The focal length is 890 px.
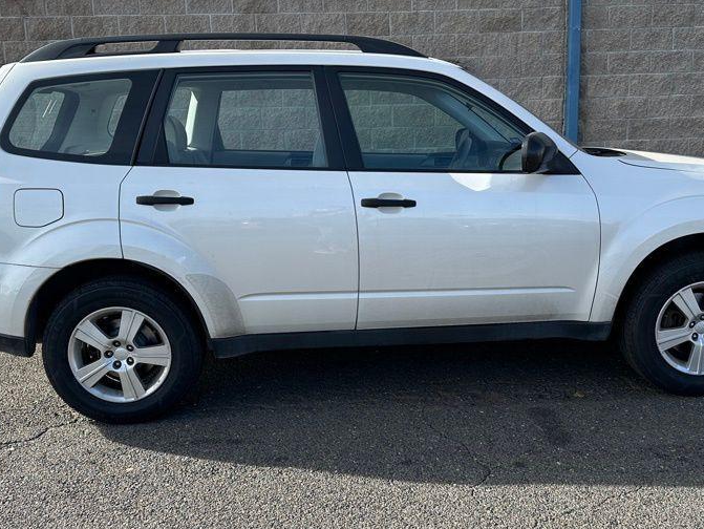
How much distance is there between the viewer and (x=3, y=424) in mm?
4575

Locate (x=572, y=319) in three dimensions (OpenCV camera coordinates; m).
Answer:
(1.16, 0.29, 4.64)

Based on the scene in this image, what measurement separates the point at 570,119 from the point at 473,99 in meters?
3.98

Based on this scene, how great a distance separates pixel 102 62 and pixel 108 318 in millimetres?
1302

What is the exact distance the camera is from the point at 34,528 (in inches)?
138

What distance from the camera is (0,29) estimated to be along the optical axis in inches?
316

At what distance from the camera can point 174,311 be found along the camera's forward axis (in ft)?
14.5

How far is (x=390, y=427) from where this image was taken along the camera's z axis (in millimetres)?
4417

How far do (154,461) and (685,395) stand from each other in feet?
9.02

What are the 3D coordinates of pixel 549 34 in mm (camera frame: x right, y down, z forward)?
(1841, -2147, 8286)

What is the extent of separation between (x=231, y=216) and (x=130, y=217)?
49 cm

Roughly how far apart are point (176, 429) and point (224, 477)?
2.08 feet

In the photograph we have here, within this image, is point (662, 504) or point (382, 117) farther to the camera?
point (382, 117)

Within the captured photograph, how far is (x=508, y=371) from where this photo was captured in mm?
5199

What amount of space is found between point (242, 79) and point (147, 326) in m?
1.36

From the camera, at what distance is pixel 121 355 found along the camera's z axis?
446 cm

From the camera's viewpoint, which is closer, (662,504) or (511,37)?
(662,504)

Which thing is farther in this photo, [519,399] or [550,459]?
[519,399]

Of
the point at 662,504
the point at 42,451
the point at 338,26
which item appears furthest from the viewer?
the point at 338,26

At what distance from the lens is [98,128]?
448 cm

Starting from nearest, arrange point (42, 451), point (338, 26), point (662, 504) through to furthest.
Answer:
1. point (662, 504)
2. point (42, 451)
3. point (338, 26)

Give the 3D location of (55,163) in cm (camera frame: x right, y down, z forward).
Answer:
(-145, -49, 440)

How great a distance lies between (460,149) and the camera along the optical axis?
4.61m
